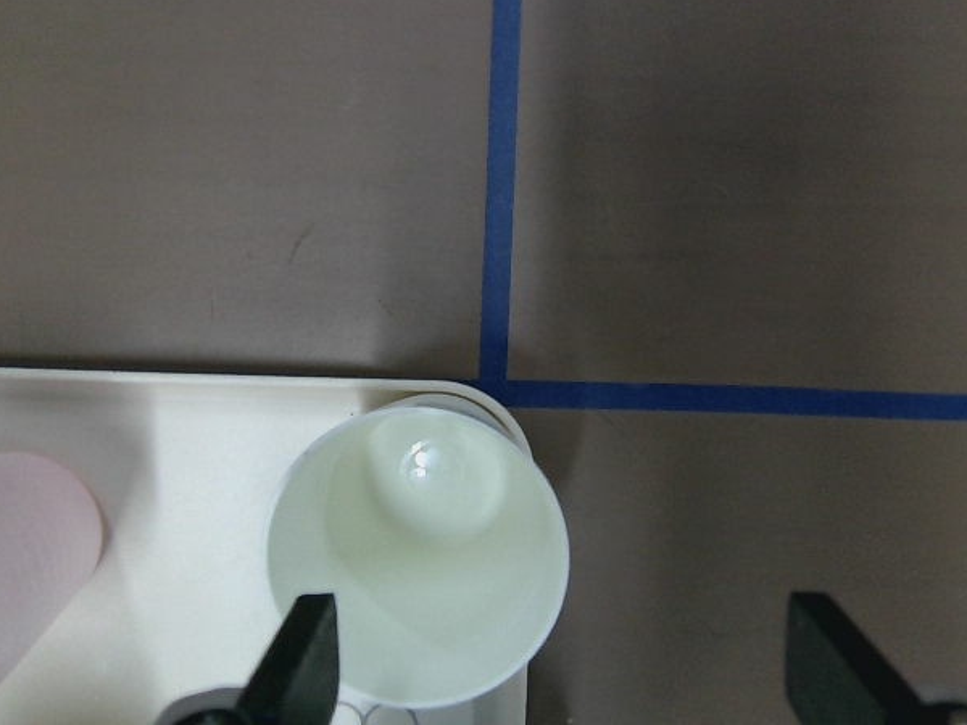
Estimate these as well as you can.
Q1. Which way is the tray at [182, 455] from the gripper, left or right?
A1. Left

